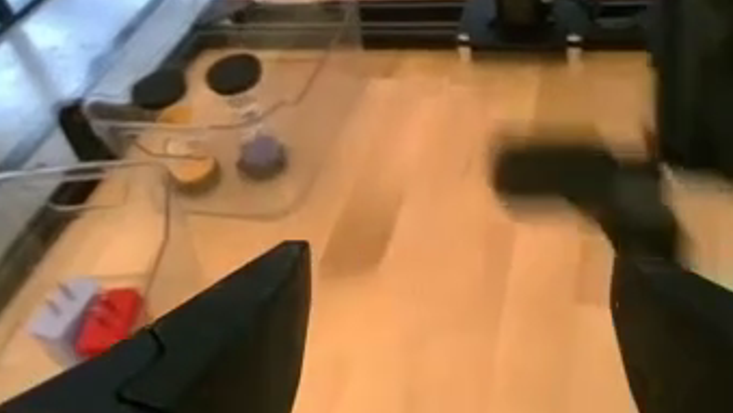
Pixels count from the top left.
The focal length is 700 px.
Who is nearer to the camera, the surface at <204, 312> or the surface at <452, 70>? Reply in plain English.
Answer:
Closer: the surface at <204, 312>
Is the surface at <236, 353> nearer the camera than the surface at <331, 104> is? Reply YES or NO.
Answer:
YES
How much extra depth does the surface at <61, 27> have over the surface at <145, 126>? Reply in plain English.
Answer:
Estimated 2.368 metres.
